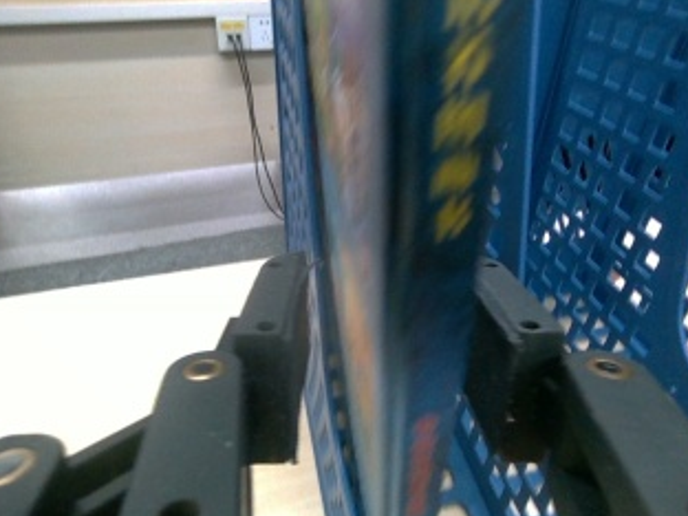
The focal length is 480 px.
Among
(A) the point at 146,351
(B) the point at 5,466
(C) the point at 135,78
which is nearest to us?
(B) the point at 5,466

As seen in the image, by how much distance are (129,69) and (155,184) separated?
69.0 cm

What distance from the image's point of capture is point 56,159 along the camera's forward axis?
1.346 meters

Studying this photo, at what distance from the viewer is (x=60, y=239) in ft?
5.225

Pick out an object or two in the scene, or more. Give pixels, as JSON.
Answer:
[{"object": "upright book", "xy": [395, 270]}]

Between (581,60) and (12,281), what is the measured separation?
1619 mm

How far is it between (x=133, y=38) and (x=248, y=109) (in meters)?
0.352

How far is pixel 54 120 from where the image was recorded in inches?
50.67

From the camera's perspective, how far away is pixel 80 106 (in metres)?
1.289

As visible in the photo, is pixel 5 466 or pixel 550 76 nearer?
pixel 5 466

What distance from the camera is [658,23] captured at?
8.66 inches

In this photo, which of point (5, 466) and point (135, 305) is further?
point (135, 305)

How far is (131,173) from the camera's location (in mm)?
1436

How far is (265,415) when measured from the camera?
7.7cm

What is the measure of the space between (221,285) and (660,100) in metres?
0.320

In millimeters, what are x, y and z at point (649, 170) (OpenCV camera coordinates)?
(148, -42, 234)

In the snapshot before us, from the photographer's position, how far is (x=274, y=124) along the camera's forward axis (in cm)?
147.7

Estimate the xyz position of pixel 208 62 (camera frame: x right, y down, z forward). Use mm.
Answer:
(-380, -545, 1327)
